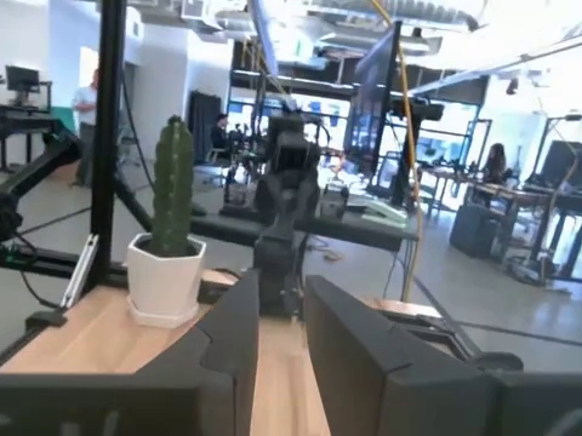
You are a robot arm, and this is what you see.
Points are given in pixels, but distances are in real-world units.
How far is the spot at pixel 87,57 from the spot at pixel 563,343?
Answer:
The distance separating the spot at pixel 87,57 and the spot at pixel 563,343 is roughly 5.76 meters.
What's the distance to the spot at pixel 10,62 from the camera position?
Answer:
The depth of the spot at pixel 10,62 is 4.39 meters.
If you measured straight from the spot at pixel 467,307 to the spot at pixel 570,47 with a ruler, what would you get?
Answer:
Going straight from the spot at pixel 467,307 to the spot at pixel 570,47 covers 3.40 meters.
